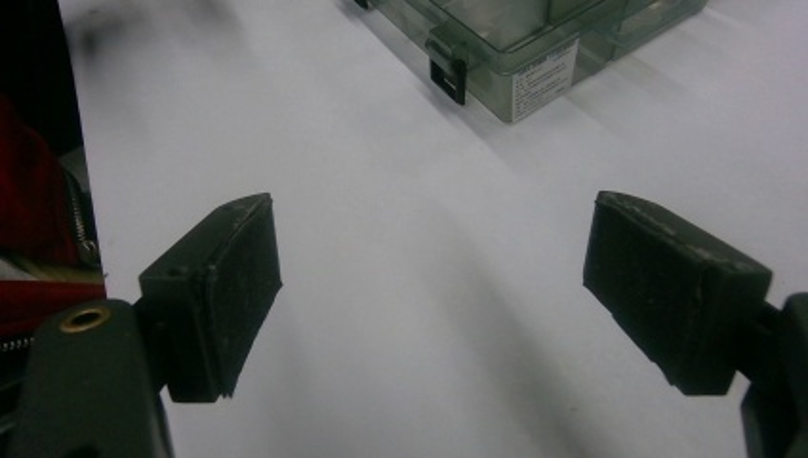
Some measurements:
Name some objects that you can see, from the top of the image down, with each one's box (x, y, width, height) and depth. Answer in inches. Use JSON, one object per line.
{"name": "clear plastic storage box", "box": [356, 0, 351, 122], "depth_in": 6.5}
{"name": "red bag", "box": [0, 94, 105, 246], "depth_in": 10.2}

